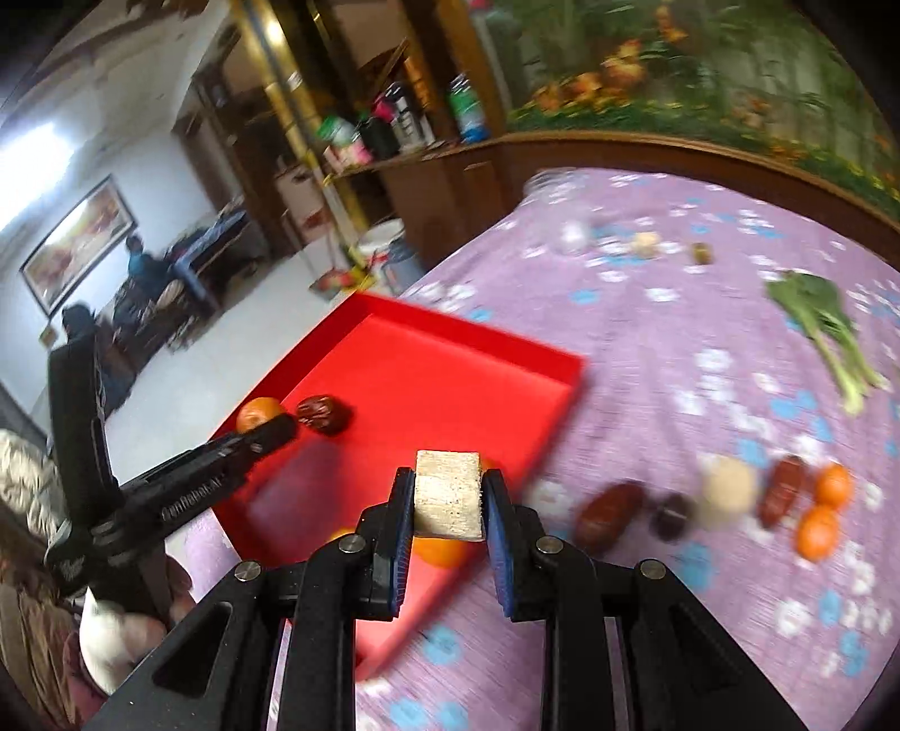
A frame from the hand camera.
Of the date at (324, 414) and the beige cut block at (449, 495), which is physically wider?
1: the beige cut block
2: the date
2
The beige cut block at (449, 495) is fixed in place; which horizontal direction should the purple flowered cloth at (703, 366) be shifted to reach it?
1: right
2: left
2
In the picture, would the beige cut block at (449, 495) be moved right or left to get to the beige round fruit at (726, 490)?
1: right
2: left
1
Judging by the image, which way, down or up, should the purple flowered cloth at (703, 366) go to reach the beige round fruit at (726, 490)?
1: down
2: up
1
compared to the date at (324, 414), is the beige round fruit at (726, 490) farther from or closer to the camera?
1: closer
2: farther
1
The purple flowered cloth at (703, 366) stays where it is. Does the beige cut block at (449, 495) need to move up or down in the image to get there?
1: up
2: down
1
